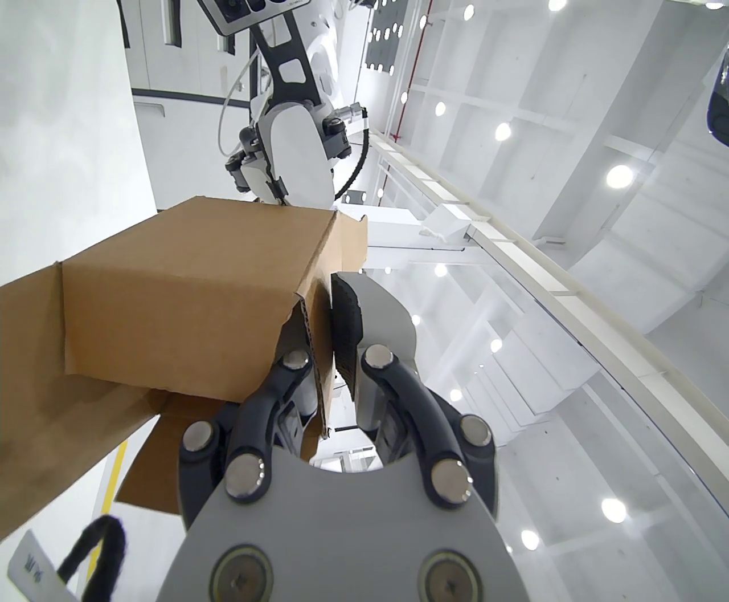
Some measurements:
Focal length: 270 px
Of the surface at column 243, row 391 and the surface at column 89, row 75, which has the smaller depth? The closer one is the surface at column 243, row 391.
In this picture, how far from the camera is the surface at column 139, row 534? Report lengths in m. 1.8 m or so.
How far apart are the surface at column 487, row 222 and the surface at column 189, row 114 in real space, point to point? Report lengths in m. That's roughly 5.1 m.
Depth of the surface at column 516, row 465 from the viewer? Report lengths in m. About 5.4 m.
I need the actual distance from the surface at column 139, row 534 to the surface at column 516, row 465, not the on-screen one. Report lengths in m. Estimated: 6.4 m.
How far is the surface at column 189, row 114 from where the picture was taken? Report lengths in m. 0.8 m, roughly.
